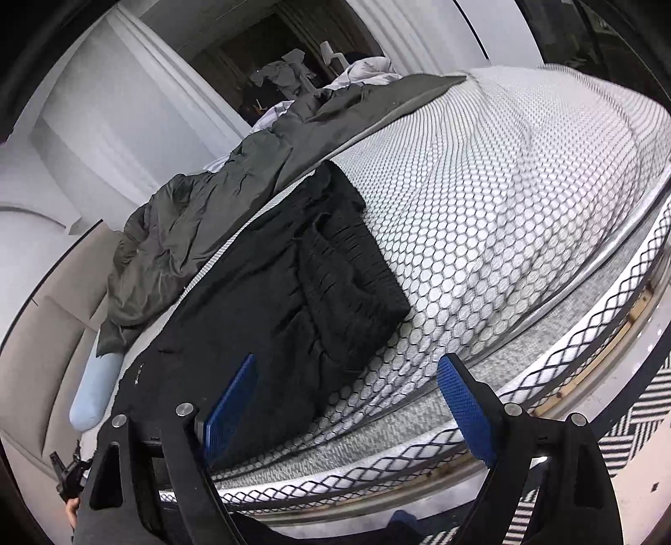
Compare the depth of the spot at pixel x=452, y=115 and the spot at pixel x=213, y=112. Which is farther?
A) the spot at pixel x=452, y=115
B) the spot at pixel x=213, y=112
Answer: B) the spot at pixel x=213, y=112
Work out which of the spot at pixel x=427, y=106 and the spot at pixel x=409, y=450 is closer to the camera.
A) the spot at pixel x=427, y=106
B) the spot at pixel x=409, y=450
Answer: B) the spot at pixel x=409, y=450
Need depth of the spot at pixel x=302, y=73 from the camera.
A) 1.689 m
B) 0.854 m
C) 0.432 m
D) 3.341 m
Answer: D) 3.341 m
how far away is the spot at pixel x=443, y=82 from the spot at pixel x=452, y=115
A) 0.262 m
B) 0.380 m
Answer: A) 0.262 m
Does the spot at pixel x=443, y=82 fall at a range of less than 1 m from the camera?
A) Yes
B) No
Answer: A) Yes
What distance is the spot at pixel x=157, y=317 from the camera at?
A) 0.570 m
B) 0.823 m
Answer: B) 0.823 m
